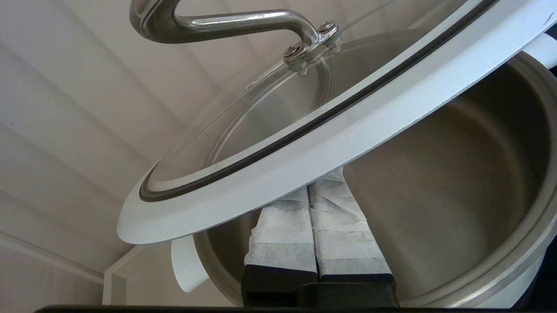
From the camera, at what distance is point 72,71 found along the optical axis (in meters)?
0.342

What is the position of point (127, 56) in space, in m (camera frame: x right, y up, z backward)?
(-0.195, 0.135, -0.360)

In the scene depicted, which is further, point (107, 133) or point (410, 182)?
point (107, 133)

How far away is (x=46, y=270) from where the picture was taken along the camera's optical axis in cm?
41.9

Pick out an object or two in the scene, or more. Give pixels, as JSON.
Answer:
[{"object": "lid", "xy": [304, 157]}]

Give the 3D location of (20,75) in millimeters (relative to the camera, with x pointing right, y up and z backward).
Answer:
(-297, 98, -321)

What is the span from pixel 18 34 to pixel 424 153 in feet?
1.483

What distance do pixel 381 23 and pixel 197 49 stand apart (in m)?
0.309

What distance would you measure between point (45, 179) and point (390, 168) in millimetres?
445

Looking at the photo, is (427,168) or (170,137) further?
(170,137)

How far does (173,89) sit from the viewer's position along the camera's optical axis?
15.74 inches

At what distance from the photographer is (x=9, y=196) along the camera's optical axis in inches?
14.57

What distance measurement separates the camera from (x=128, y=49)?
0.357 metres

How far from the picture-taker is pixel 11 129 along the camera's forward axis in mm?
339

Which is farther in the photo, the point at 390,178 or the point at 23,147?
the point at 23,147

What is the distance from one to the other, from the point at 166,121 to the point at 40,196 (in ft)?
0.649

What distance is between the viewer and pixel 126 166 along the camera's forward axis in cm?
41.9

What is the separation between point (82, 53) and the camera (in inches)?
13.30
